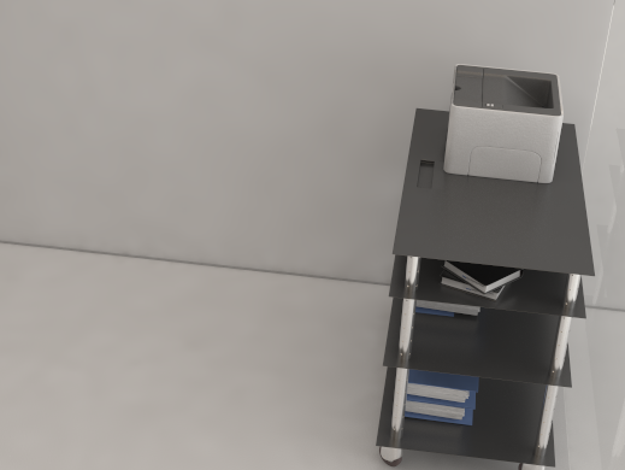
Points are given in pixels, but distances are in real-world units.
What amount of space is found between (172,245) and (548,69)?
168 centimetres

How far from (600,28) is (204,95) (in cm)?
147

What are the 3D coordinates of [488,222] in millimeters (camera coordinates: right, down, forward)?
(523, -38, 3152)

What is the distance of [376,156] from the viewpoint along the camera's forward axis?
4076 mm

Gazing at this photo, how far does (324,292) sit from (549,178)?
1.25 meters

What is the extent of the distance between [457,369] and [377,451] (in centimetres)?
51

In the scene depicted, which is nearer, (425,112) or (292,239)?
(425,112)

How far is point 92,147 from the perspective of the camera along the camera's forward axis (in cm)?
425

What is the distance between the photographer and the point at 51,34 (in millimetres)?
4022

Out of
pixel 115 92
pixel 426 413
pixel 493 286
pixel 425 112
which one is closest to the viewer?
pixel 493 286

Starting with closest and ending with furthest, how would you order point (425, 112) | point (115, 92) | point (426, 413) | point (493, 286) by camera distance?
point (493, 286)
point (426, 413)
point (425, 112)
point (115, 92)

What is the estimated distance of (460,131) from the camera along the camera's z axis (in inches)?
131

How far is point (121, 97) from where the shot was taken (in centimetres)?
411

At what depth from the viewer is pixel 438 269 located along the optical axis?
126 inches

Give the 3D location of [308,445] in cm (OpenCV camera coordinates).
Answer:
(-1, 70, 355)

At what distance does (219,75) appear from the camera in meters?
4.00

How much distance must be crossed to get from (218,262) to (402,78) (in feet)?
3.71

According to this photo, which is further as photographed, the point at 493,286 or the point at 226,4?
the point at 226,4

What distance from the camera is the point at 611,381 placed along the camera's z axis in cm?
291

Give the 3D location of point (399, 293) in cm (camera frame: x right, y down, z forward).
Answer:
(25, 17, 308)

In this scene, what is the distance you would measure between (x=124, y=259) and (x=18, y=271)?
0.42 m

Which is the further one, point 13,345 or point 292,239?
point 292,239

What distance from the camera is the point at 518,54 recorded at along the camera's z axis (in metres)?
3.78
